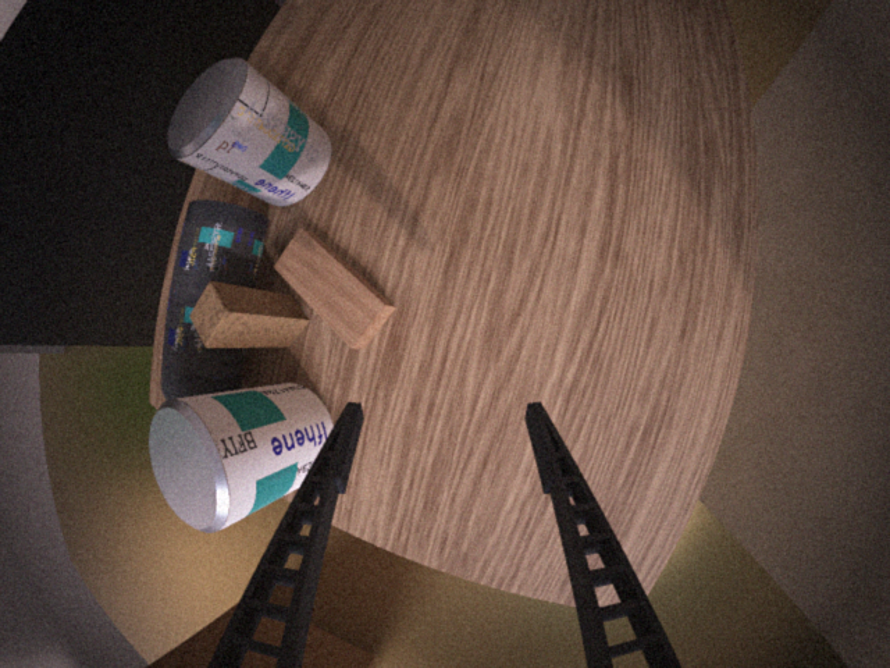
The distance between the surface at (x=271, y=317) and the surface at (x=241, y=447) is 8.5 cm.
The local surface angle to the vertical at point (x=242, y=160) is 0°.
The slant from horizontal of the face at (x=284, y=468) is 90°.
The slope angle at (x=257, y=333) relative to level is 90°.
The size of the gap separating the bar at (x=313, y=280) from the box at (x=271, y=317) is 1.2 cm.
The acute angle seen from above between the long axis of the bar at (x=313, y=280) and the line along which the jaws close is 40°.
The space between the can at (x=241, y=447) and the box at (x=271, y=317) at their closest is 2.6 cm.
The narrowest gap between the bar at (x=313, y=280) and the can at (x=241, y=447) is 4.9 cm.
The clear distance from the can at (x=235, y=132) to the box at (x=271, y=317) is 7.2 cm.
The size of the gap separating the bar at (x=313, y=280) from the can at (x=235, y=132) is 3.1 cm.
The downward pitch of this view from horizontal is 76°.
